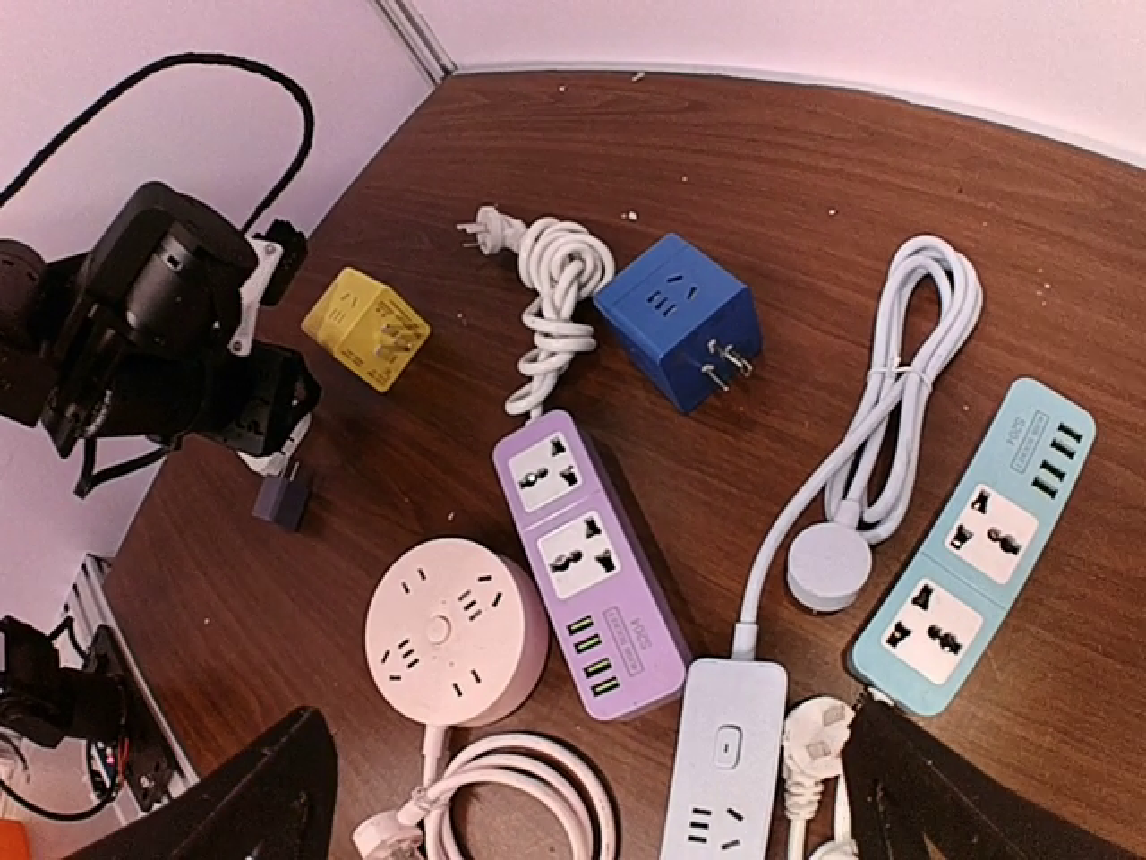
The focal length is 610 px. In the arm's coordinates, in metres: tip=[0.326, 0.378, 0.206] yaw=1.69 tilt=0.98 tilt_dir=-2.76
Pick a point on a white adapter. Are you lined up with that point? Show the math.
White adapter: at (726, 769)
Going straight down, the gripper lands at: (736, 736)
Gap right in the picture ~ -0.006 m
Gap up in the picture ~ -0.014 m
Picture right, in the arm's axes = (cos(yaw), sin(yaw)) = (cos(1.69), sin(1.69)) = (-0.119, 0.993)
Picture up, in the arm's axes = (-sin(yaw), cos(yaw)) = (-0.993, -0.119)
Move = gap right * picture right + gap up * picture up = -0.006 * (-0.119, 0.993) + (-0.014) * (-0.993, -0.119) = (0.015, -0.004) m
Goal = tip + move = (0.326, 0.378) + (0.015, -0.004) = (0.341, 0.374) m
Distance to move = sqrt(0.015**2 + (-0.004)**2) = 0.016 m
Lined up (within 0.02 m)? 0.016 < 0.02, so yes
